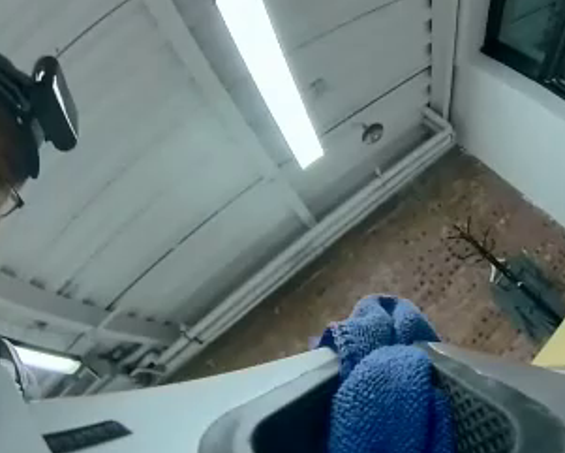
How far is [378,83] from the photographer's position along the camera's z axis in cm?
222.1

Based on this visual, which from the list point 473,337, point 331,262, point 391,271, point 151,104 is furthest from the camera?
point 331,262

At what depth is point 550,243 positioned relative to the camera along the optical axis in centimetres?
195.0

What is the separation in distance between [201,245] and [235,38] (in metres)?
1.828

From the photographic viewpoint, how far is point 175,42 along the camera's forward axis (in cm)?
126.6

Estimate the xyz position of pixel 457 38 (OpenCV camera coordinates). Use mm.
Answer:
(1417, -1698, 1863)

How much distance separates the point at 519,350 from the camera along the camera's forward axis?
5.890ft

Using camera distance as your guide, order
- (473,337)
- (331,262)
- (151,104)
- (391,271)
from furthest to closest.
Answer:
(331,262)
(391,271)
(473,337)
(151,104)

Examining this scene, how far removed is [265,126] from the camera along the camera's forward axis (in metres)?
2.099

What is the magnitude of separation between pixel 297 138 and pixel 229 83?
0.553 meters

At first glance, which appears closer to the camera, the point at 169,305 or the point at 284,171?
the point at 284,171

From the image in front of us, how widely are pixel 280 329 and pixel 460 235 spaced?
199.3 cm

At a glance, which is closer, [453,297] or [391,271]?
[453,297]

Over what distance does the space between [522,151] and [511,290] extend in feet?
4.445

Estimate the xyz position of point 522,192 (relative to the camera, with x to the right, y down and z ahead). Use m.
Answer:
(2.503, -0.339, 2.264)

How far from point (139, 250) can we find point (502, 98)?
332.6cm

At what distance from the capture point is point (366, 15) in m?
1.700

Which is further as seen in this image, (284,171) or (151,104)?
(284,171)

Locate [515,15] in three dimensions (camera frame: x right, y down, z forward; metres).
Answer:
(1.830, -1.858, 1.487)

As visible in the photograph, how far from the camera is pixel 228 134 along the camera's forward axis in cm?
201.5

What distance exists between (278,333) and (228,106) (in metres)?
2.162

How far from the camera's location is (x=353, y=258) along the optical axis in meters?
2.857

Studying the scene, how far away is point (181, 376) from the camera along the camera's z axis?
10.331ft
